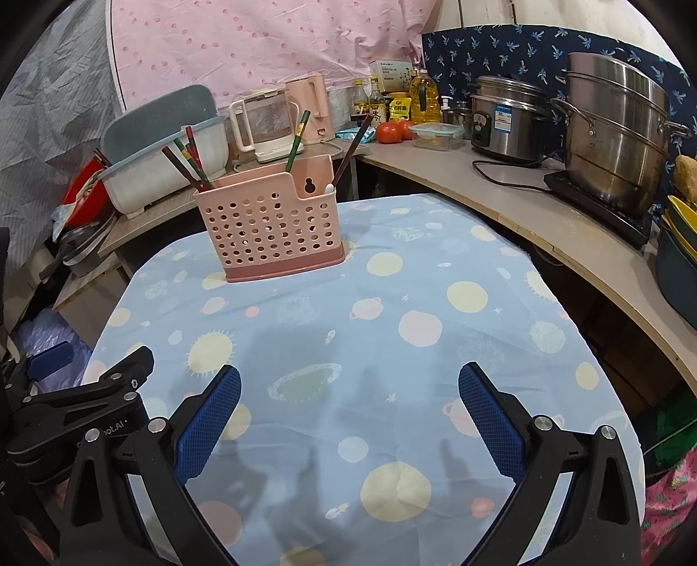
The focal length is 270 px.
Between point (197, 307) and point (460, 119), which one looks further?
point (460, 119)

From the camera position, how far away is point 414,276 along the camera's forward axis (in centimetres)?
34.4

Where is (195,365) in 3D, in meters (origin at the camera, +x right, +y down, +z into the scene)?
(-0.180, 0.084, 0.270)

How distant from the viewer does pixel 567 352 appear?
0.740 ft

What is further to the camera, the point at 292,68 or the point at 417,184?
the point at 292,68

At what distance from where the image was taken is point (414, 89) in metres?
0.744

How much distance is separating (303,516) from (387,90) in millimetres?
1327

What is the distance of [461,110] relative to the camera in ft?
2.589

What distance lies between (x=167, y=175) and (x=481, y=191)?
2.519 feet

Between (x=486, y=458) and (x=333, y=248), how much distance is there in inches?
12.34

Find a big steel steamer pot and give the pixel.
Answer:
(614, 130)

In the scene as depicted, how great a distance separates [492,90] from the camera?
1.663 ft

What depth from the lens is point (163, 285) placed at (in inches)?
15.66

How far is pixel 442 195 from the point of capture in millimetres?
545

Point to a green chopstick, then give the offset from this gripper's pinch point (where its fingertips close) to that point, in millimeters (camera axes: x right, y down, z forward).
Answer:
(297, 141), offset (-72, -239, 187)

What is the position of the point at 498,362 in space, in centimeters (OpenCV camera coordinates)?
(14.8, 7.0, 23.5)

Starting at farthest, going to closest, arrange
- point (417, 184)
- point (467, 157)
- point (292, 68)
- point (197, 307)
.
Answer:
point (292, 68)
point (467, 157)
point (417, 184)
point (197, 307)

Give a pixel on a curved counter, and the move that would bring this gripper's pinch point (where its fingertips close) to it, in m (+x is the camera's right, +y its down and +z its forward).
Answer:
(545, 217), offset (0.353, -0.174, 0.256)

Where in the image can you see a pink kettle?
(314,109)

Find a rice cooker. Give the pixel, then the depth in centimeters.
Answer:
[507,117], 51.9 centimeters

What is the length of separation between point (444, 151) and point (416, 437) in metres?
0.782

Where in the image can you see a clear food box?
(438, 133)

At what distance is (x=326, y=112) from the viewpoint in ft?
2.287
